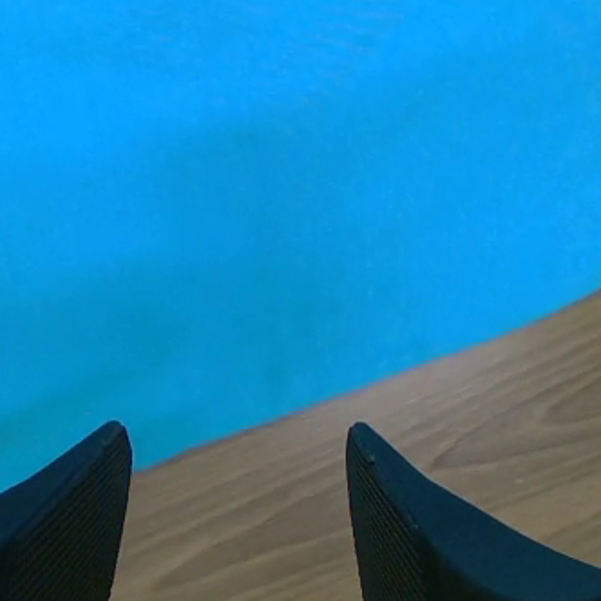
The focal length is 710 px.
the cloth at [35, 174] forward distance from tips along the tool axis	7.9 cm.
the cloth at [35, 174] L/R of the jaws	Left.
